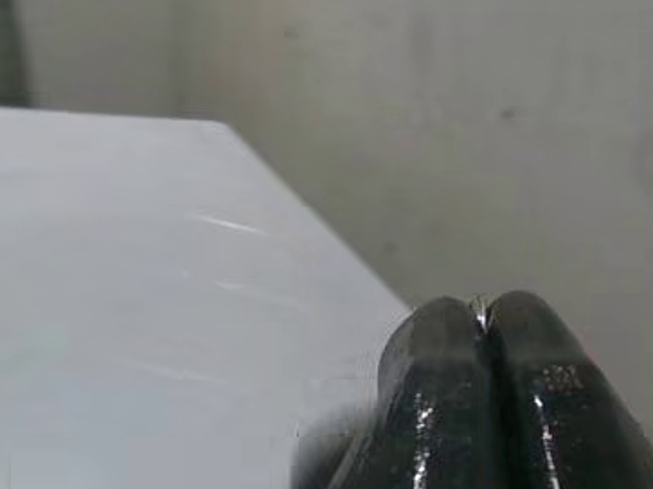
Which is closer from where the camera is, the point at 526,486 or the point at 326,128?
the point at 526,486

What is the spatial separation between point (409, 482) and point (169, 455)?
0.238 metres

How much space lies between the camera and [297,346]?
1.220ft

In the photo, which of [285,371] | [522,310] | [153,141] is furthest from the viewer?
[153,141]

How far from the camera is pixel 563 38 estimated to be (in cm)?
52.3

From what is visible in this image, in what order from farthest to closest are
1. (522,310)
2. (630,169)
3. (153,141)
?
(153,141), (630,169), (522,310)

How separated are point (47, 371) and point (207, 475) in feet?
0.357

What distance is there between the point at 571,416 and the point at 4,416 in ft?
0.938

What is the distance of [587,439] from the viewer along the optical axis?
0.204 feet

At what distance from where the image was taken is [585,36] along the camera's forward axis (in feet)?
1.640

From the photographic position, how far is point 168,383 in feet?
1.087

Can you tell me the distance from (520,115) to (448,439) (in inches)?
21.82

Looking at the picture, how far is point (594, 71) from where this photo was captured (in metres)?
0.491

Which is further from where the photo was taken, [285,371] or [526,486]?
[285,371]

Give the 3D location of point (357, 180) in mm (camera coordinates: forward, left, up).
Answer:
(897, -38, 77)

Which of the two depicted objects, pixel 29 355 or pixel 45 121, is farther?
pixel 45 121

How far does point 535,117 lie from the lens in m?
0.559

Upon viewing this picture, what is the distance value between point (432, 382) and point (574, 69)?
1.612 ft

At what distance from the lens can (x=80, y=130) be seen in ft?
2.932

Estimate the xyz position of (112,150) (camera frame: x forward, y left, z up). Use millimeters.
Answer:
(867, 239, 105)

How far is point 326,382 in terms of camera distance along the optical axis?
33.9 cm

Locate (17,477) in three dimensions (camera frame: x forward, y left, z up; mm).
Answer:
(265, 107, -82)

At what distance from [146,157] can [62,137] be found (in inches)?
5.03
